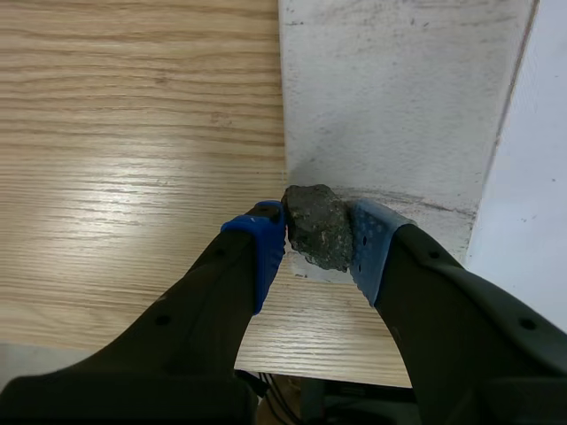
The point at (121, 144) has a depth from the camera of 12.5 centimetres.
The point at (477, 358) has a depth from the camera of 7.4 centimetres.
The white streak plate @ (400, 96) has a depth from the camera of 9.2 centimetres.
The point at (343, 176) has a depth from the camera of 10.6 centimetres.
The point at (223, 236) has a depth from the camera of 10.5 centimetres.
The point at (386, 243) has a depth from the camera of 10.5 centimetres.
